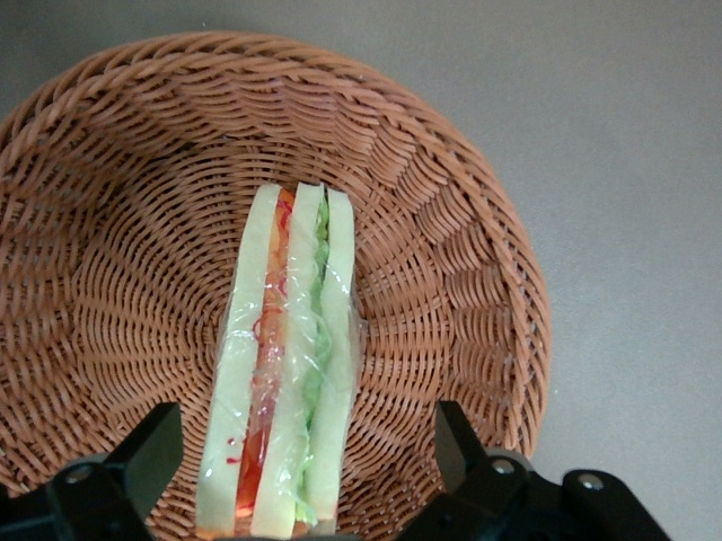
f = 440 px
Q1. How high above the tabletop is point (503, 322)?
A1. Relative to the tabletop, the height of point (503, 322) is 46 millimeters.

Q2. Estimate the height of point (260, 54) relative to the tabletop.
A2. Point (260, 54) is 53 millimeters above the tabletop.

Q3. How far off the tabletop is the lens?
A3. The camera is 245 millimeters above the tabletop.

